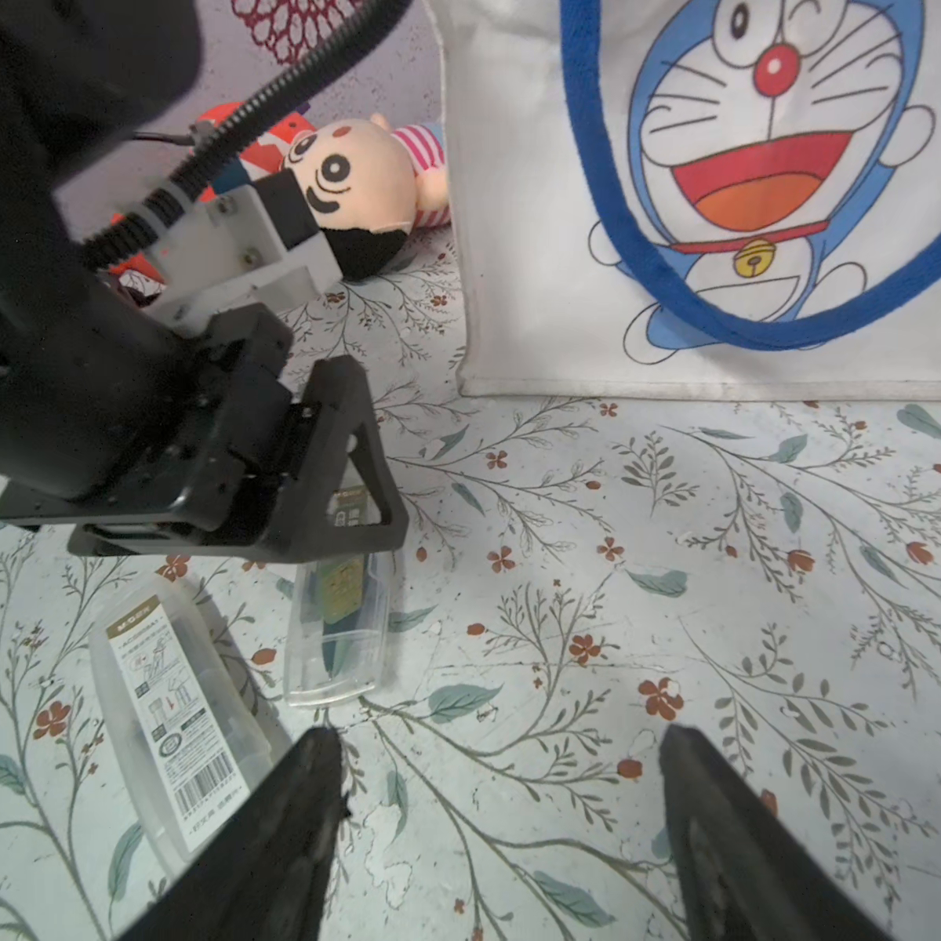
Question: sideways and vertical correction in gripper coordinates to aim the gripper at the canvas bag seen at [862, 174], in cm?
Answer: 16.4 centimetres right, then 9.0 centimetres up

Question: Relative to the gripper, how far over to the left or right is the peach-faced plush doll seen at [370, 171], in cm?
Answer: 10.1 centimetres left

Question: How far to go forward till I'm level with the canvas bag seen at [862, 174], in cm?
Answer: 21.1 centimetres

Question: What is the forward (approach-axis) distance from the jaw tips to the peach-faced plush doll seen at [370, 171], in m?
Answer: 0.373 metres

